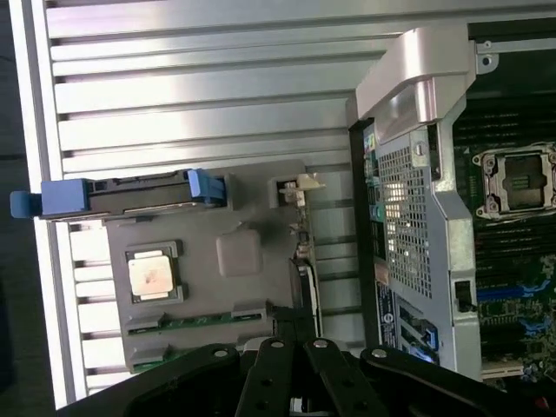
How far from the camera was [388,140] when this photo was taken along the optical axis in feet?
0.949

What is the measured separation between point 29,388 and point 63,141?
1279mm

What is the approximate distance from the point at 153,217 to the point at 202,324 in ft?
0.406

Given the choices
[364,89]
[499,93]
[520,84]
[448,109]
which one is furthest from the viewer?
[499,93]

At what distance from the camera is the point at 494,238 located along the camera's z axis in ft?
1.191

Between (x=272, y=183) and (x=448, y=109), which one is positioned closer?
(x=448, y=109)

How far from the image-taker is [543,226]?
36.4 cm

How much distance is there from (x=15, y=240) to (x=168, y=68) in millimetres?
1187

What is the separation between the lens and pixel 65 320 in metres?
0.375

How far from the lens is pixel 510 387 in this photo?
366 mm

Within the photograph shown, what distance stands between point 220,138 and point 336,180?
13.5cm

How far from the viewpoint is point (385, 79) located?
0.804ft

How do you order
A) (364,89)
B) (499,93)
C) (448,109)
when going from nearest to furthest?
(448,109), (364,89), (499,93)

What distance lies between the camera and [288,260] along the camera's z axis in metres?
0.335

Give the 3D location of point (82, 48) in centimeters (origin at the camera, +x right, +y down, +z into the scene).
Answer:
(-20.9, -17.7, 36.5)

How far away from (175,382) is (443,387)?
0.217 ft

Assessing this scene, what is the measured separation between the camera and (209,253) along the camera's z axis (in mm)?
365

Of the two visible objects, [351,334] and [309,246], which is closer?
[309,246]

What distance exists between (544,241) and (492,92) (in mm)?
169

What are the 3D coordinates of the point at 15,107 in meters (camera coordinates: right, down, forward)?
(-0.925, -0.371, 1.193)

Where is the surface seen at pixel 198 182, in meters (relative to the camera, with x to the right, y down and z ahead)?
(-0.047, -0.018, 0.206)

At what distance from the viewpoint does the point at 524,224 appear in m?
0.363

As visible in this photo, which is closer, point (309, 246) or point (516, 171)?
point (309, 246)
